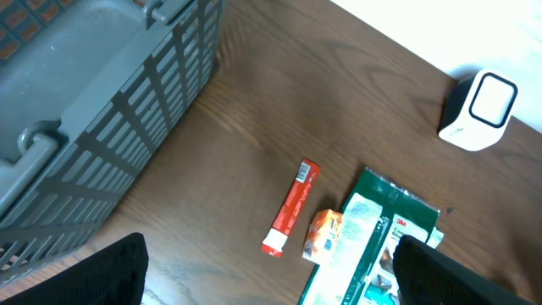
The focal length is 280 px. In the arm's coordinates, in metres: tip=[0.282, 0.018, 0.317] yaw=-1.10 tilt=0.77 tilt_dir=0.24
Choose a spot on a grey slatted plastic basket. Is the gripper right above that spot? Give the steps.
Grey slatted plastic basket: pixel (70, 174)
Where the gripper would land: (223, 237)
Gap right in the image ≈ -0.124 m
Gap up in the image ≈ 0.045 m
Image right, in the arm's axes = (cos(yaw), sin(yaw)) = (cos(-1.10), sin(-1.10)) = (0.454, -0.891)
Image up, in the arm's axes = (-sin(yaw), cos(yaw)) = (0.891, 0.454)
Move = gap right × image right + gap up × image up = -0.124 × (0.454, -0.891) + 0.045 × (0.891, 0.454) = (-0.016, 0.131) m
Goal = tip + move = (0.282, 0.018) + (-0.016, 0.131) = (0.266, 0.149) m
Length of the move = √((-0.016)² + 0.131²) = 0.132 m
Lined up (within 0.02 m)? 0.132 ≥ 0.02, so no
